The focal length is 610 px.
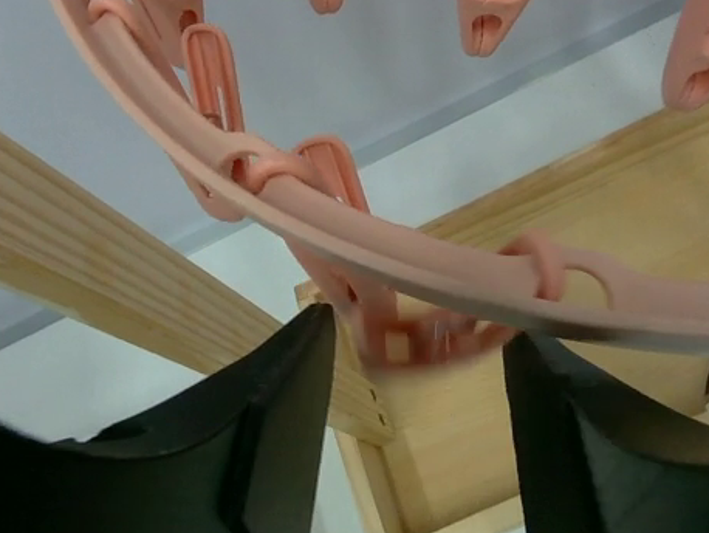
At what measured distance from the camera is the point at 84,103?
0.50 m

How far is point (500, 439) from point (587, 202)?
0.695ft

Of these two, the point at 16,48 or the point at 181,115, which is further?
the point at 16,48

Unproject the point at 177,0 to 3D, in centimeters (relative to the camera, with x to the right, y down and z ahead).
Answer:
(-4.6, -6.9, 15.8)

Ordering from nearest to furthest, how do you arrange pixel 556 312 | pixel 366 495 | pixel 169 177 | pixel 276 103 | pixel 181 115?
pixel 556 312 → pixel 181 115 → pixel 366 495 → pixel 276 103 → pixel 169 177

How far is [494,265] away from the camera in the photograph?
0.321 ft

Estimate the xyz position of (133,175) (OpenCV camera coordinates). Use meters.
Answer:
(-0.206, -0.085, 0.582)

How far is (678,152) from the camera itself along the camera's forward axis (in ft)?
1.60

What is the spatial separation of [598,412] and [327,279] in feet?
0.22

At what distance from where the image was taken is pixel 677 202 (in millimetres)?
474

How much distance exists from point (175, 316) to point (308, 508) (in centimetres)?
14.4

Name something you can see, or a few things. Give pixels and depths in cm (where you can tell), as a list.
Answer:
- round pink hanger (372,239)
- pink peg (398,330): 13.5 cm

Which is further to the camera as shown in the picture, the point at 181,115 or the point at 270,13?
the point at 270,13

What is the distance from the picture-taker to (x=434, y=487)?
0.46 meters

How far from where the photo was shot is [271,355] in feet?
0.36

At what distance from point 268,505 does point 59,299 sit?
14.0cm

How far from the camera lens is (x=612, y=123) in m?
0.53

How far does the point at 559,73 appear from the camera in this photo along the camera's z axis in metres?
0.57
